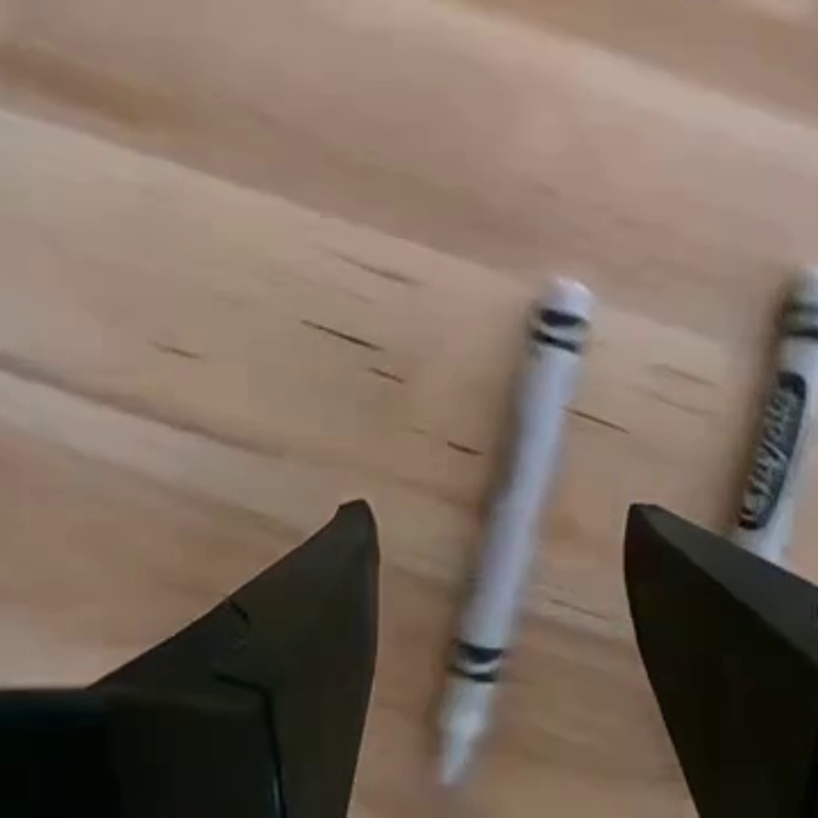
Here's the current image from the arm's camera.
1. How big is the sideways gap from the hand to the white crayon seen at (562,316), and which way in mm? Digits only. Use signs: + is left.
-11
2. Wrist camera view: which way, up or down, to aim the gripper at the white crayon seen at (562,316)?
up
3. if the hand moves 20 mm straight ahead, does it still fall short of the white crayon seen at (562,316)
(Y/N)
Y
